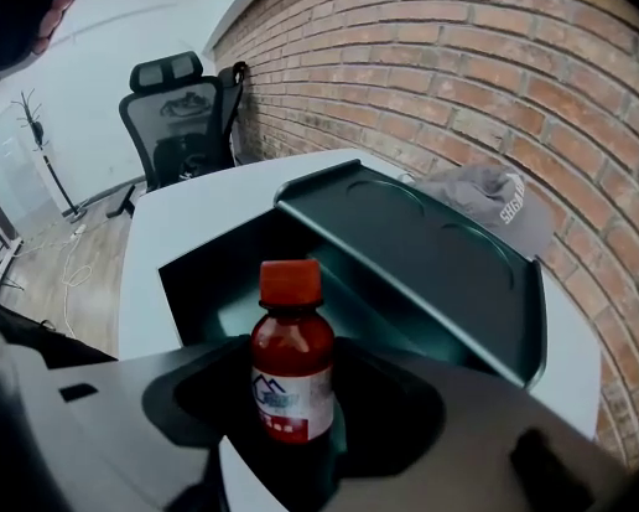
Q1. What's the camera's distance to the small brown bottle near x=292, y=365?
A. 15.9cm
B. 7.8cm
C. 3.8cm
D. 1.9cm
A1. B.

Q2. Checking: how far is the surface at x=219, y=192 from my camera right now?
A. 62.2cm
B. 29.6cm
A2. B.

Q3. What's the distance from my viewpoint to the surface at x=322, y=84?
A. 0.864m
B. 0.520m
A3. B.

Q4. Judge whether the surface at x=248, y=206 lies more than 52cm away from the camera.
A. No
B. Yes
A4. A.

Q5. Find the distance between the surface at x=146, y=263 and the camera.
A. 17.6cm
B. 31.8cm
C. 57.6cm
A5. A.

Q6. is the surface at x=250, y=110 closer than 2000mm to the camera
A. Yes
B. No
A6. A.

